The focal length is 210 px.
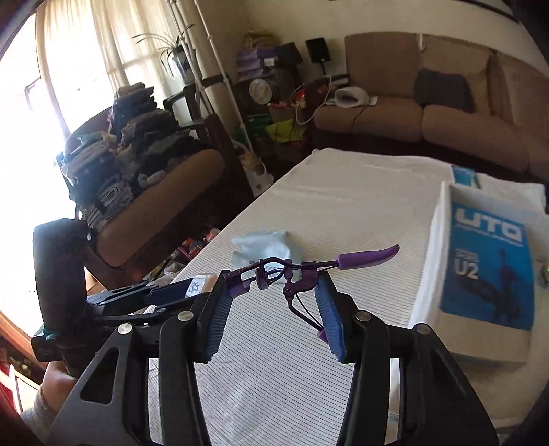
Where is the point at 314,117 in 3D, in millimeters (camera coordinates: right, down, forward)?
(238, -593, 1099)

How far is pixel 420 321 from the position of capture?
14.1cm

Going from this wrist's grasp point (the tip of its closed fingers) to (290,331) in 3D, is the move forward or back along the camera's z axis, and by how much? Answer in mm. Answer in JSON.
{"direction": "forward", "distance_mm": 138}

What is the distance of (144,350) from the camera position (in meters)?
0.060

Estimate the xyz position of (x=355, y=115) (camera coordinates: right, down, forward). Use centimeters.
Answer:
(41.9, -53.3, 91.5)

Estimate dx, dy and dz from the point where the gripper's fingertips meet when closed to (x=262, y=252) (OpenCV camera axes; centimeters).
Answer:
(-1.8, 1.8, 24.5)

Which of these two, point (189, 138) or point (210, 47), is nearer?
point (189, 138)

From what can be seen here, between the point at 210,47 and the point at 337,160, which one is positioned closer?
the point at 337,160

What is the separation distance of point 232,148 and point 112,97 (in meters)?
0.993

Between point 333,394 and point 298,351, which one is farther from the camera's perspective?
point 298,351

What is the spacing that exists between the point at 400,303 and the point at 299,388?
0.178 meters

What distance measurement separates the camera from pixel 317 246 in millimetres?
372

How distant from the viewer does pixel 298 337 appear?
258 mm

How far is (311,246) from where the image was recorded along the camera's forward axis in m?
0.376

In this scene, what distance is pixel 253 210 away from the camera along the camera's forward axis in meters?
0.509

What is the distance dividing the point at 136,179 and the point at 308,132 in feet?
3.464

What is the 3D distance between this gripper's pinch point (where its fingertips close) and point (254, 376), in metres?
0.196

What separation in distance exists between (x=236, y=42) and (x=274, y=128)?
3.381 feet

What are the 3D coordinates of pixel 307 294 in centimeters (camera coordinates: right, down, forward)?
(5.3, 11.0, 30.5)

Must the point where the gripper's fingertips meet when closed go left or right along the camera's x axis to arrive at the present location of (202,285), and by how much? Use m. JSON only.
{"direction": "left", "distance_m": 0.063}

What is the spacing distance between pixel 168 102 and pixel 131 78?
14.91 inches

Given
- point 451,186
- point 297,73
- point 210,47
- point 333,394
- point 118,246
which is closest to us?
point 333,394

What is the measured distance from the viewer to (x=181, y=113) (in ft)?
3.896

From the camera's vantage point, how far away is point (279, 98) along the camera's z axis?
155.1cm

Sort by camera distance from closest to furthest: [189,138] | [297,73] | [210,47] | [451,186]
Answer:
[451,186]
[189,138]
[210,47]
[297,73]

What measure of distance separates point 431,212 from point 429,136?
66.4cm

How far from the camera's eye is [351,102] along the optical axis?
0.965 metres
